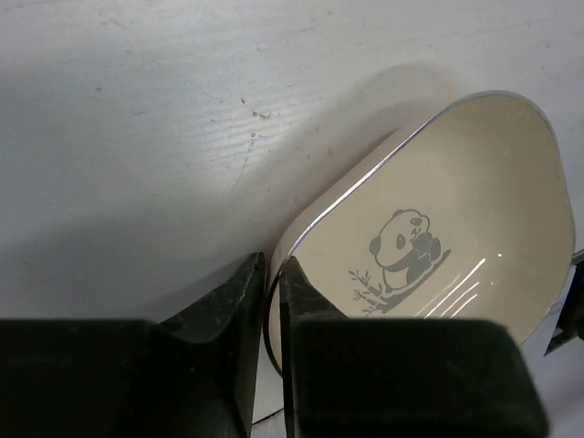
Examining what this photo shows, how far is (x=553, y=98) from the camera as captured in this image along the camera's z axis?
0.622 ft

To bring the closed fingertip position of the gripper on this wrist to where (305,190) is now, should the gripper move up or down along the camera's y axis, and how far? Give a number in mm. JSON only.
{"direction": "up", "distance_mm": 30}

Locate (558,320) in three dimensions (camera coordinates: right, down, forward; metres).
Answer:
(0.242, 0.087, 0.313)

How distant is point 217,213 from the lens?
135mm

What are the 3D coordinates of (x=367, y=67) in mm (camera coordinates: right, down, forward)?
(32, -60, 137)

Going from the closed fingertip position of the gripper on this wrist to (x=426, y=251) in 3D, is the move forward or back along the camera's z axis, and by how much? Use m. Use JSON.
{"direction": "forward", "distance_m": 0.035}

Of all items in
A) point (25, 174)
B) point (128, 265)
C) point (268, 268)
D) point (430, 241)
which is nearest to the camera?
point (25, 174)

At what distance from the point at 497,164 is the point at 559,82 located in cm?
6.1

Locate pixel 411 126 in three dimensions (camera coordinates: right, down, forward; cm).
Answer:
(5.4, -4.1, 15.2)

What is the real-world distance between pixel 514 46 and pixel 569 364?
0.358 m

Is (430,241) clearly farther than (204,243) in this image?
Yes

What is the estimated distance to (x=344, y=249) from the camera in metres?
0.163

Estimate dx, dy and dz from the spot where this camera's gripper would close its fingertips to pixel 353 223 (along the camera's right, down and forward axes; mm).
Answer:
(36, -16, 10)

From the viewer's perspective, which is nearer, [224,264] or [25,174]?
[25,174]

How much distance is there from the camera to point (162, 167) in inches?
4.74

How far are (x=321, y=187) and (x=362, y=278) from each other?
53mm

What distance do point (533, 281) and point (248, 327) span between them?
18.4cm

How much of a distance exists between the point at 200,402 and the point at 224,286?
4.7 centimetres

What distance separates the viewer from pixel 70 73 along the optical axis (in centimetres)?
10.0

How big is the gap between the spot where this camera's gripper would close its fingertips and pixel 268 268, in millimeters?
4

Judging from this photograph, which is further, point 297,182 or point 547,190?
point 547,190

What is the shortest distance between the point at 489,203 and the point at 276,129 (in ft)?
0.421

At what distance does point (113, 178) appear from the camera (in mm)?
115

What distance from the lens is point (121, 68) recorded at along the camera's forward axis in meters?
0.105

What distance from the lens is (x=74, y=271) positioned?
0.121 m

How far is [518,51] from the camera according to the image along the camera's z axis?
0.166 m

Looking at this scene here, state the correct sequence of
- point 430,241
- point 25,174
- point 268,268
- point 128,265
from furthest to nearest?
1. point 430,241
2. point 268,268
3. point 128,265
4. point 25,174
